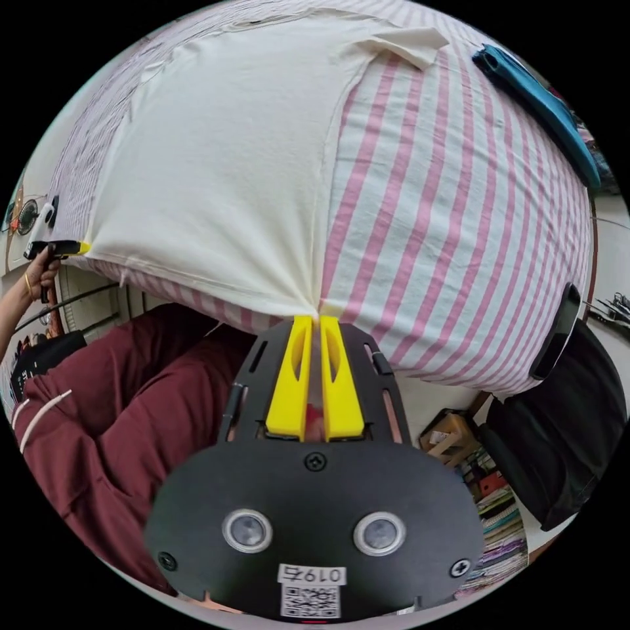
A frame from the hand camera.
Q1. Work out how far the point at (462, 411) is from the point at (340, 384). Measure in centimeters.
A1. 145.3 centimeters

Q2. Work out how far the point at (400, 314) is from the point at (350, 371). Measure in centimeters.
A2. 10.1 centimeters

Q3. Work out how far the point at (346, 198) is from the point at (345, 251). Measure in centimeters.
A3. 4.6 centimeters

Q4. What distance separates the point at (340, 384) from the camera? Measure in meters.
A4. 0.074 meters

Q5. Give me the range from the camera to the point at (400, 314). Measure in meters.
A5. 0.155 meters

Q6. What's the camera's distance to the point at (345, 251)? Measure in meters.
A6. 0.147 meters

